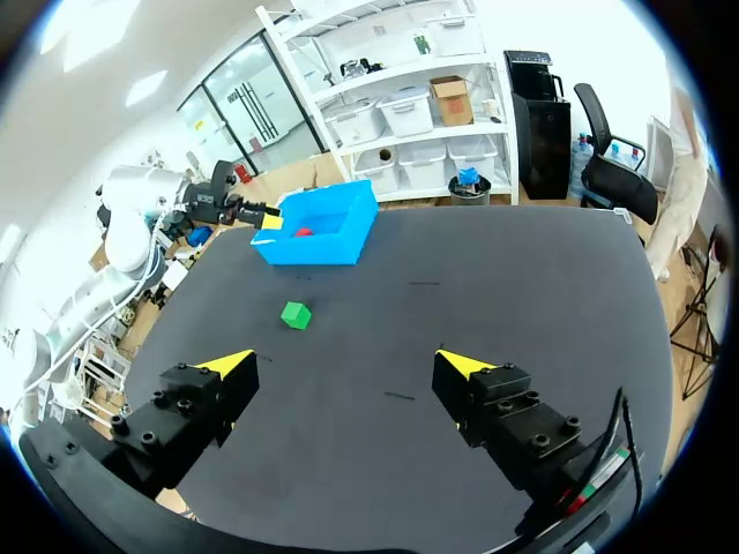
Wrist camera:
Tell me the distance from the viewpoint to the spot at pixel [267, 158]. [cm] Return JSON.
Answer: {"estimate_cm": 371}
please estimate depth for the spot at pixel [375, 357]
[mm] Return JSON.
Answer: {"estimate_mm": 289}
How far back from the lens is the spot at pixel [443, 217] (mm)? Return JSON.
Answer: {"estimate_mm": 415}
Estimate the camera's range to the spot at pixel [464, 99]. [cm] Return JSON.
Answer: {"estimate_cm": 95}
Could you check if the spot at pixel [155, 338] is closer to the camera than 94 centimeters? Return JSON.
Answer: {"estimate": true}
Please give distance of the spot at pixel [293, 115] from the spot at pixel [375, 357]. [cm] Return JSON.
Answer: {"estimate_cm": 382}
